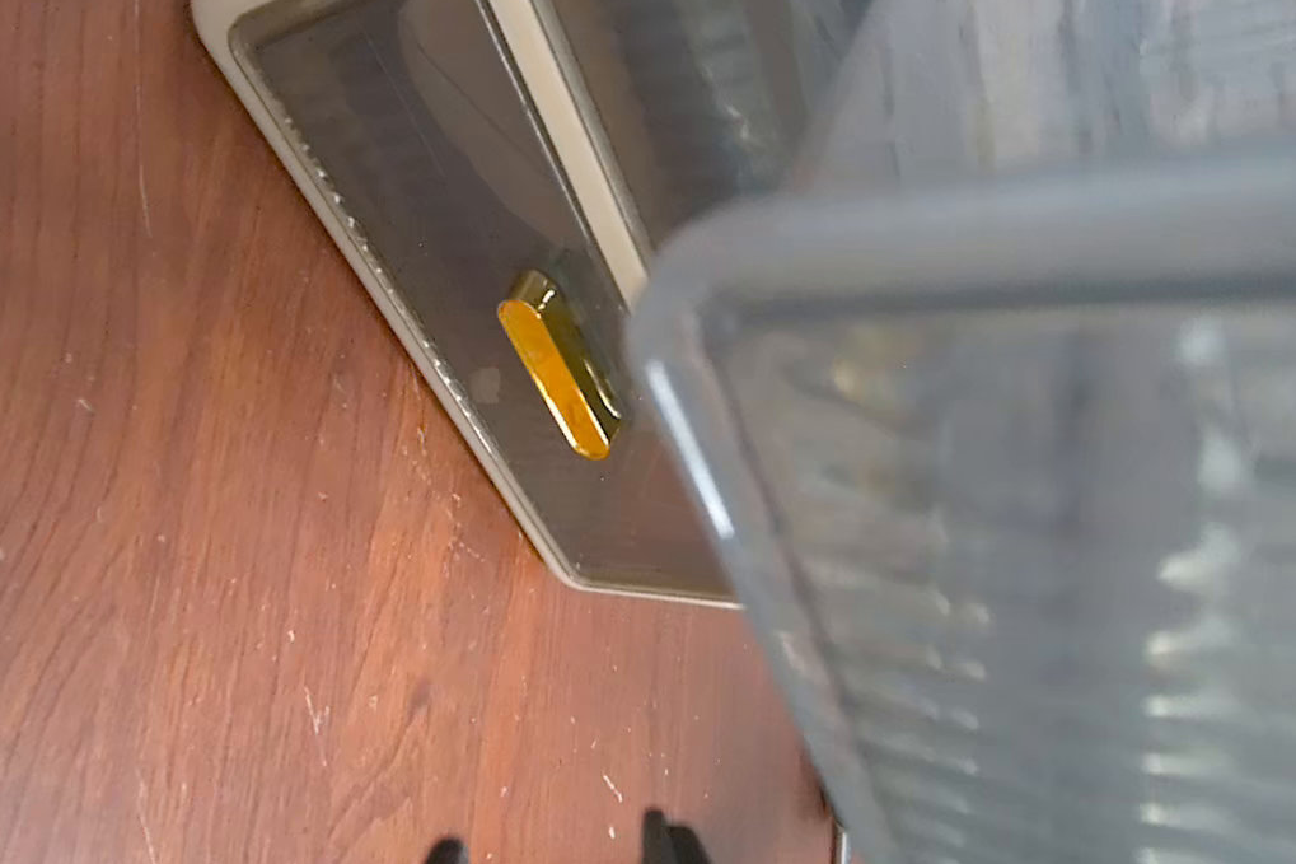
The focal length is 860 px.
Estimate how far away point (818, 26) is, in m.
0.133
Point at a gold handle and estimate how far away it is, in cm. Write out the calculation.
Location: (557, 381)
Endpoints: (515, 279), (611, 452)
Apparent span = √((611 − 515)² + (452 − 279)²) = 198 px
True span ≈ 4.9 cm
Depth = focal length × true span / apparent span = 860 × 4.9 / 198 = 21.3 cm
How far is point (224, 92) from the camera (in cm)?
19.8
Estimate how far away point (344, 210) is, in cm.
20.7
